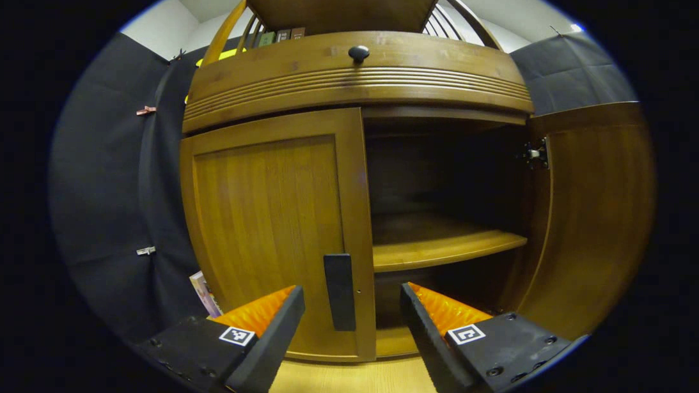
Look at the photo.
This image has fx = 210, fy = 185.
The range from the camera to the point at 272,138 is 24 centimeters.
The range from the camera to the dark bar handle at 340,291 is 23 centimeters.
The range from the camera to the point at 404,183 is 58 centimeters.
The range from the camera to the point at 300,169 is 24 centimeters.
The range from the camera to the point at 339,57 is 22 centimeters.
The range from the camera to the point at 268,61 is 22 centimeters.
